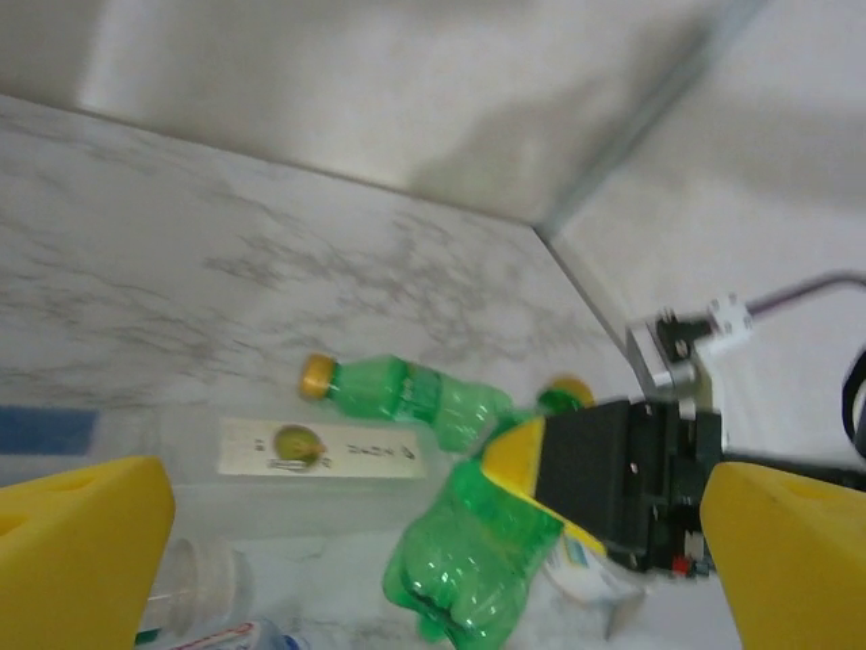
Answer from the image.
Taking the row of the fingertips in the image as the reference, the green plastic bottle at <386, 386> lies above it.
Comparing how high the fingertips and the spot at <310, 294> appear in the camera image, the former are lower.
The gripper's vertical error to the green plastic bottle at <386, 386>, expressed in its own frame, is 14.6 centimetres down.
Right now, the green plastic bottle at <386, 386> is 27.3 centimetres from the gripper tips.
